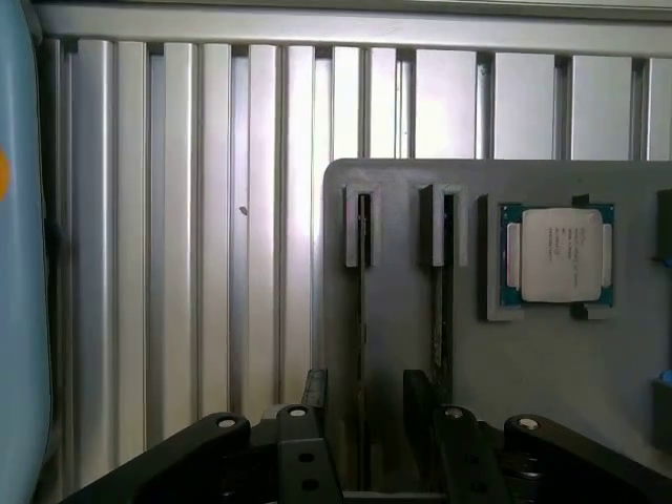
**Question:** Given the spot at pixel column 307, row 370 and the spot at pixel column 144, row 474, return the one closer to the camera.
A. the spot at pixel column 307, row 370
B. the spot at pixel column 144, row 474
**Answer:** B. the spot at pixel column 144, row 474

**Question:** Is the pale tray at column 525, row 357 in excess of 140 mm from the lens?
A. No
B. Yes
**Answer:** B. Yes

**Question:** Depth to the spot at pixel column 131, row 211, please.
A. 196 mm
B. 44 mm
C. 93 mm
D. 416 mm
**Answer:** A. 196 mm

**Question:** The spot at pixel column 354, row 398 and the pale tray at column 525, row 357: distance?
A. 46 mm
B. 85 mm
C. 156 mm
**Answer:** B. 85 mm

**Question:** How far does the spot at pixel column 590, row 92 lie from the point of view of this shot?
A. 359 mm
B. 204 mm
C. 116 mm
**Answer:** B. 204 mm

